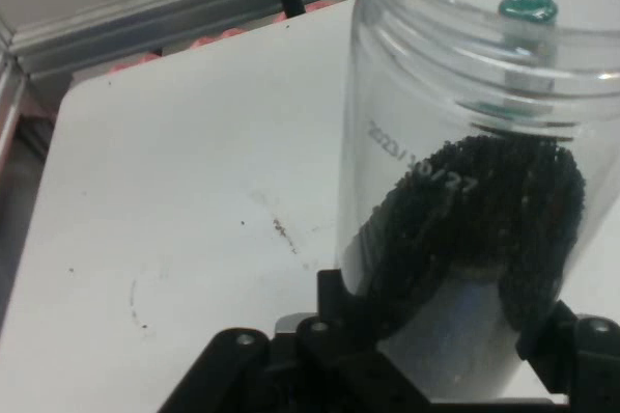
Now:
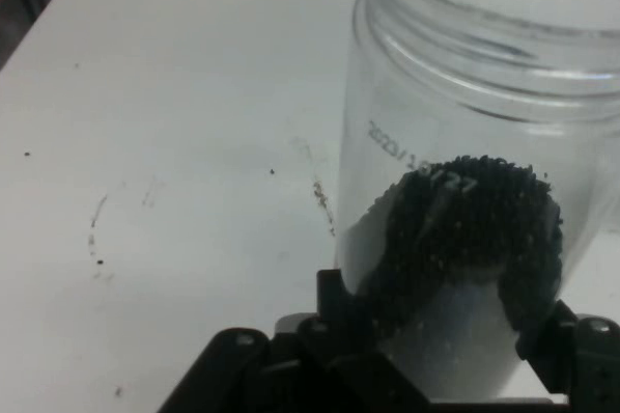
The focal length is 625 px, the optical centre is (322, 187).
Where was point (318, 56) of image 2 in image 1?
[255, 123]
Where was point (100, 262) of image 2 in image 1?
[144, 326]
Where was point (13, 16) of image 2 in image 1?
[22, 157]
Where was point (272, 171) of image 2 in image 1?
[242, 222]
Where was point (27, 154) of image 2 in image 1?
[70, 269]
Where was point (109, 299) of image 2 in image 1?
[157, 349]
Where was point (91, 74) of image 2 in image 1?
[97, 195]
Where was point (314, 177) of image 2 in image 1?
[273, 216]
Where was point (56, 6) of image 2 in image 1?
[55, 152]
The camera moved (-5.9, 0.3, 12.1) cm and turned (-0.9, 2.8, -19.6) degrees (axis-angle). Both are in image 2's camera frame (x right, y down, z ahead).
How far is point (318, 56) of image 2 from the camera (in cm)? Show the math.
In image 1: (255, 123)
Lens distortion: small
Corrected for the turn = (255, 123) rotated by (0.9, -2.8, 19.6) degrees = (252, 89)
Shift in x = 252 − 318 = -66 px
Pixels from centre = 252 − 322 = -70 px
Depth = (focal length × move right − pixels from centre × move ahead) ÷ shift = (625 × (-5.9) − (-70) × 12.1) ÷ (-66) = (-3687.5 − (-847)) ÷ (-66) = -2840.5 ÷ (-66) = 43.0 cm
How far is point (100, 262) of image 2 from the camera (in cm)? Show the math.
In image 1: (144, 326)
Lens distortion: small
Corrected for the turn = (144, 326) rotated by (0.9, -2.8, 19.6) degrees = (76, 244)
Shift in x = 76 − 100 = -24 px
Pixels from centre = 76 − 322 = -246 px
Depth = (focal length × move right − pixels from centre × move ahead) ÷ shift = (625 × (-5.9) − (-246) × 12.1) ÷ (-24) = (-3687.5 − (-2976.6)) ÷ (-24) = -710.9 ÷ (-24) = 29.6 cm
